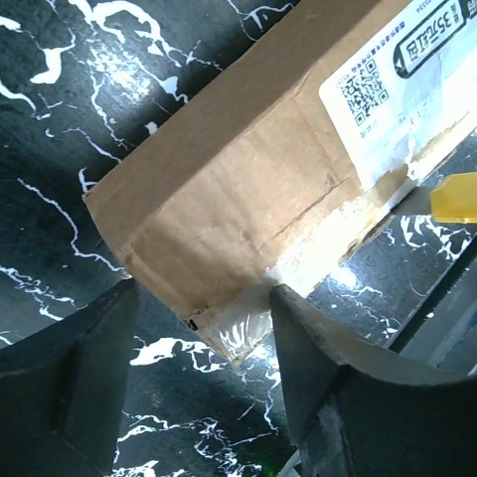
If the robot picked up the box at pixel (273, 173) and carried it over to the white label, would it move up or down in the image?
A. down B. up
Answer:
B
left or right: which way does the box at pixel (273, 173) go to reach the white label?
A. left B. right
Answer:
B
